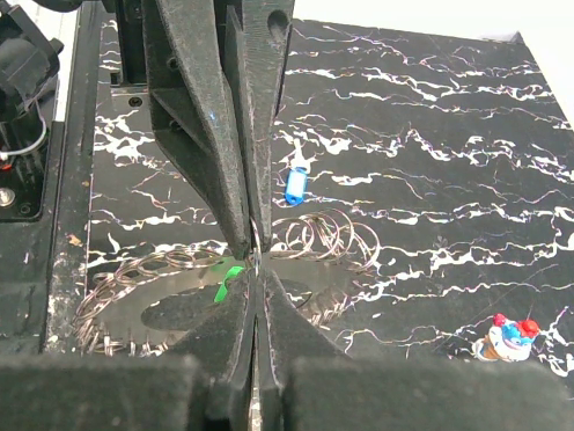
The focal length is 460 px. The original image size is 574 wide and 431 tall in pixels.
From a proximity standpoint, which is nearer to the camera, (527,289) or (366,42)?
(527,289)

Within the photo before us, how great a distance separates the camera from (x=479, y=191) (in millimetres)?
610

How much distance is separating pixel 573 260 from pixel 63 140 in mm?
638

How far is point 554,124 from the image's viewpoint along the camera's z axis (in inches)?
28.55

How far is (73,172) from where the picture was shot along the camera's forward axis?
0.474 metres

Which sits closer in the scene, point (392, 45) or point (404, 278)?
point (404, 278)

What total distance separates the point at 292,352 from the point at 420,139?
1.935ft

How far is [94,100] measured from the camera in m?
0.518

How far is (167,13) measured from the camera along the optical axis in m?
0.143

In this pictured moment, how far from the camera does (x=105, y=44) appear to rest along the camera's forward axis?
0.562 metres

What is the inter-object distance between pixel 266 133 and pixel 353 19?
64.1 centimetres

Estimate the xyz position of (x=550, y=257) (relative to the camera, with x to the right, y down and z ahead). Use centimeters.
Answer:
(33.2, 5.4, 58.7)

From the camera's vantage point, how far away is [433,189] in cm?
58.9

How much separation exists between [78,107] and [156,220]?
0.174 metres

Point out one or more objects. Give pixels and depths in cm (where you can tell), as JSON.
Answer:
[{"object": "green key", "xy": [227, 282]}, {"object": "blue key", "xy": [295, 184], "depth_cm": 52.4}]

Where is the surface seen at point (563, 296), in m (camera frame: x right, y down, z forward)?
(0.334, 0.098, 0.562)

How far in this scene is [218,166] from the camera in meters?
0.156

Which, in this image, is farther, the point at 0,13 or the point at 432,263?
the point at 432,263
